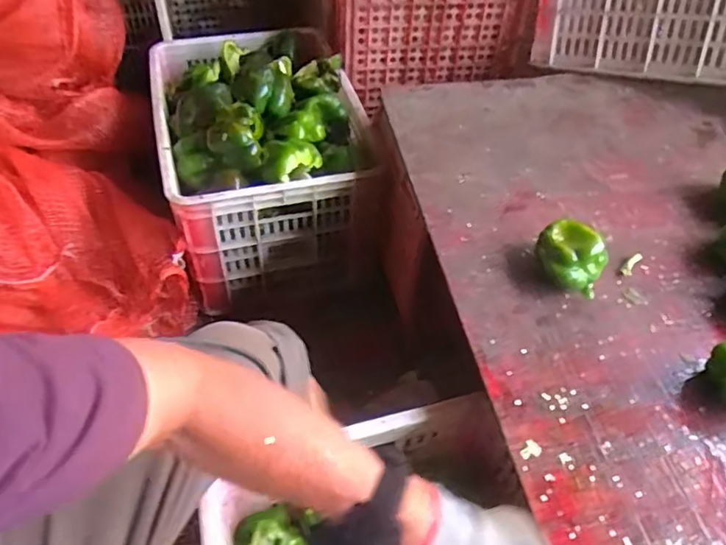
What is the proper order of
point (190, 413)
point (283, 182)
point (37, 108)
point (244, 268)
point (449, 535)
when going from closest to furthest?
point (190, 413), point (449, 535), point (283, 182), point (244, 268), point (37, 108)

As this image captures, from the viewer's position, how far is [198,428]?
35.1 centimetres

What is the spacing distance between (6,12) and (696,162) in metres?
1.332

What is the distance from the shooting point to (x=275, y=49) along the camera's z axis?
1170mm

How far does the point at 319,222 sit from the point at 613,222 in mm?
465

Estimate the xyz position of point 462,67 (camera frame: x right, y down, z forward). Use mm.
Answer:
(203, -420, 1192)

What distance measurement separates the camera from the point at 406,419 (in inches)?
25.81

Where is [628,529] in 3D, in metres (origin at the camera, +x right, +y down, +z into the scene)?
(0.235, 0.227, 0.515)

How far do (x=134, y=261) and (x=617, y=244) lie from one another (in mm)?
774

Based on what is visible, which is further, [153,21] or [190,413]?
[153,21]

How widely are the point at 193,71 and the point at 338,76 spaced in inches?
12.45

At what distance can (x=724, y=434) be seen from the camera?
1.913ft

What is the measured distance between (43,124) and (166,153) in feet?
1.204

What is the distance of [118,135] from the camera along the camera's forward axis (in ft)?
3.821

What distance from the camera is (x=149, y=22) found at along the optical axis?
171.0cm

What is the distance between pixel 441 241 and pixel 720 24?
23.94 inches

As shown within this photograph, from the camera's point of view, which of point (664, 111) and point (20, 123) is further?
point (20, 123)

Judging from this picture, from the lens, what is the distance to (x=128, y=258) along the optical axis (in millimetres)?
1017

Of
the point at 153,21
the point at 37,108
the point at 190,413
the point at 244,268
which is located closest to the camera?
the point at 190,413

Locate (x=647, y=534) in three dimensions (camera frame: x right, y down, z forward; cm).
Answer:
(25.2, 23.1, 51.4)

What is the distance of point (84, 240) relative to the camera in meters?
1.038

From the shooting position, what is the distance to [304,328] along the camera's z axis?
1.126 meters

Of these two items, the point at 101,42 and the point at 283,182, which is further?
the point at 101,42
